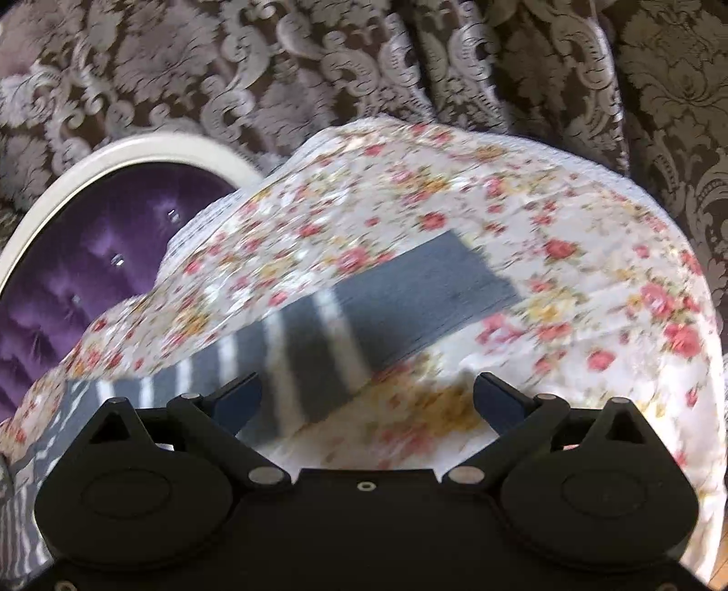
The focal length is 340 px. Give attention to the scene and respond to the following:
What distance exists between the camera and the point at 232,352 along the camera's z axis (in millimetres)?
214

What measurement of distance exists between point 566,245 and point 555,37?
0.228 meters

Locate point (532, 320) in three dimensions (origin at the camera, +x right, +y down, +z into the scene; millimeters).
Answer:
(87, 11, 167)

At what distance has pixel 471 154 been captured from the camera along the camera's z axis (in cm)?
31.2

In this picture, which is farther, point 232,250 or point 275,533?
point 232,250

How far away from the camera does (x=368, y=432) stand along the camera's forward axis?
0.496ft

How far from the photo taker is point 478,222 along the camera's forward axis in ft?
0.778

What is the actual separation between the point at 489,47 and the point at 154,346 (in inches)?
19.15

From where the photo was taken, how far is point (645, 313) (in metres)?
0.143

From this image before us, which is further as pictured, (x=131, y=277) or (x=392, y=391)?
(x=131, y=277)

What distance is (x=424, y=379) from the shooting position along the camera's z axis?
163 millimetres

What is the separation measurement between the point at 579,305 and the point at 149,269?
457 millimetres

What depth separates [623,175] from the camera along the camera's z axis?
25.1 cm

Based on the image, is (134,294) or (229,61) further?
(134,294)

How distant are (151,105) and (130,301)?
0.261m

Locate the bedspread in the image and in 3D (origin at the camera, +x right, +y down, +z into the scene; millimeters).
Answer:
(569,282), at (118, -10, 176)

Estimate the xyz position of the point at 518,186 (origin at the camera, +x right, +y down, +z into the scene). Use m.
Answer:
(0.126, -0.095, 0.256)

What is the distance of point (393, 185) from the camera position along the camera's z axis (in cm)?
31.2
